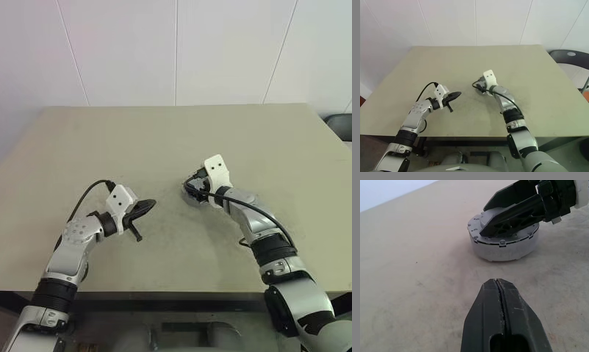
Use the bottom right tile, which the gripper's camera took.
1. Find the distance between the surface at x=418, y=289 and the lid located at x=502, y=242.
A. 0.169 meters
B. 0.110 meters
B
2. What's the camera depth reading for the surface at x=431, y=302?
A. 0.100 meters
B. 0.171 meters
B
3. Depth ordering question: the surface at x=482, y=214 in front of the surface at x=502, y=237 relative to the camera?
A. Yes
B. No
B
4. How long would a straight line from the surface at x=502, y=237 to the surface at x=489, y=242 be? (in meters)
0.016 meters
5. Compute the norm of the vector from the surface at x=521, y=287 to the surface at x=482, y=214.
A. 0.042 meters
B. 0.107 meters
C. 0.027 meters
D. 0.067 meters
B
6. Camera distance of the lid located at x=502, y=242?
A. 0.175 meters
B. 0.119 meters
A
